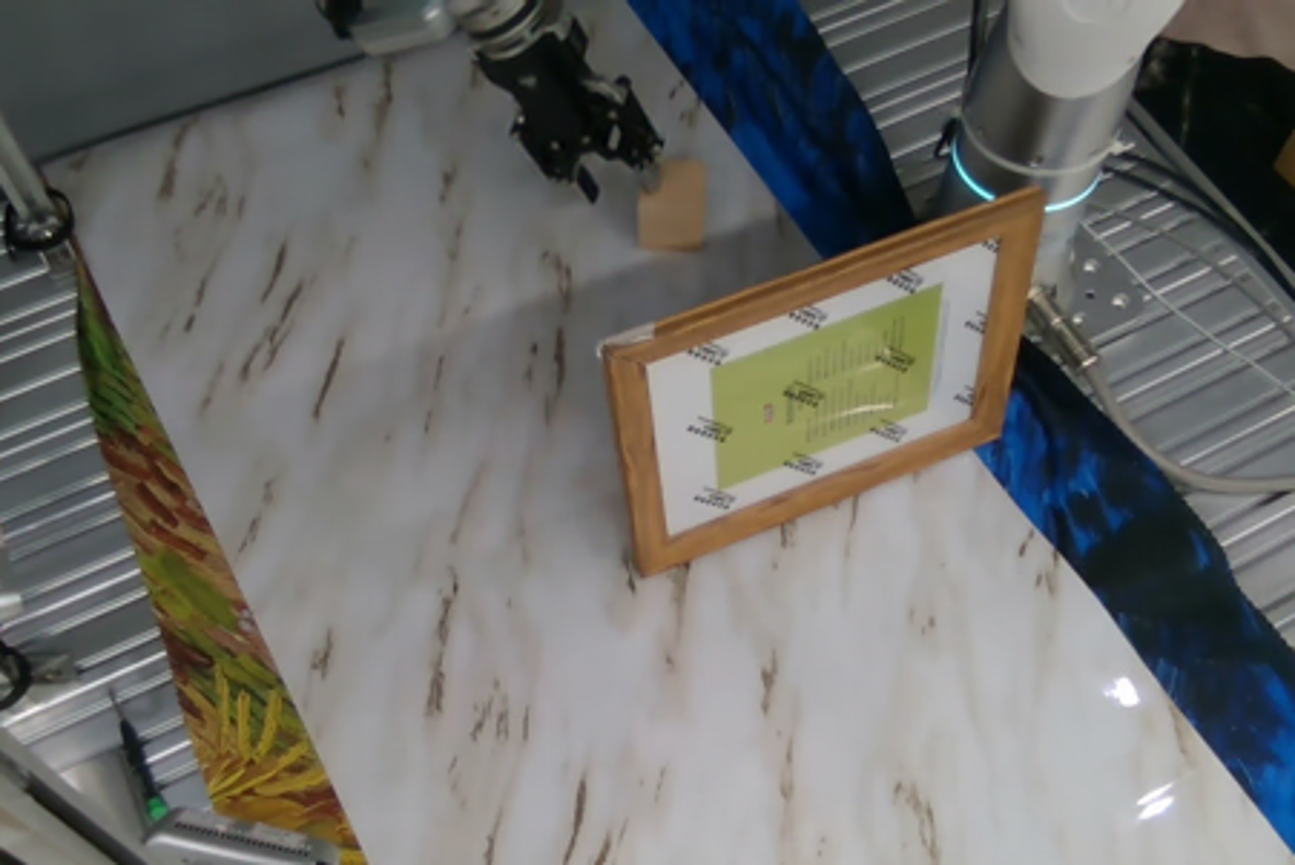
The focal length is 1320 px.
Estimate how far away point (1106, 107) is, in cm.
98.5
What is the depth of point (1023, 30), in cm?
93.1
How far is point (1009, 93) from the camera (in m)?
0.990
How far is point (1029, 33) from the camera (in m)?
0.929
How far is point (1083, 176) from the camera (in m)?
1.054
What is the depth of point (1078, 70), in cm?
94.4
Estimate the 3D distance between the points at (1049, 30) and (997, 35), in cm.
6.8
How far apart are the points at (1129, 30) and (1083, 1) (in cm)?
4.0
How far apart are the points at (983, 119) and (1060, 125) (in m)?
0.065
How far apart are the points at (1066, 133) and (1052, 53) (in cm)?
8.0
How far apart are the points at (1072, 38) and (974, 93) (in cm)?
12.3
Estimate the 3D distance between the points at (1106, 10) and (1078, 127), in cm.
11.5
